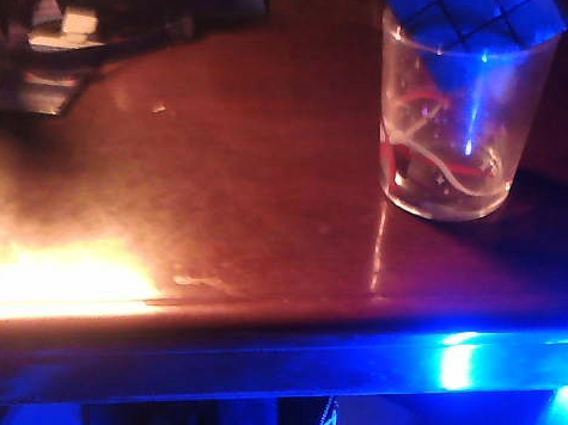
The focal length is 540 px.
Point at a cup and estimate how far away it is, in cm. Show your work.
Location: (460, 103)
Endpoints: (382, 111), (529, 124)
Size in the image = sqrt((529 - 382)^2 + (124 - 111)^2) = 148 px
True size: about 7.2 cm
Distance = focal length * true size / size in the image = 540 * 7.2 / 148 = 26.3 cm
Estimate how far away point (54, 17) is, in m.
0.45
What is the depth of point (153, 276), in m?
0.26
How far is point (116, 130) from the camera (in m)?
0.35
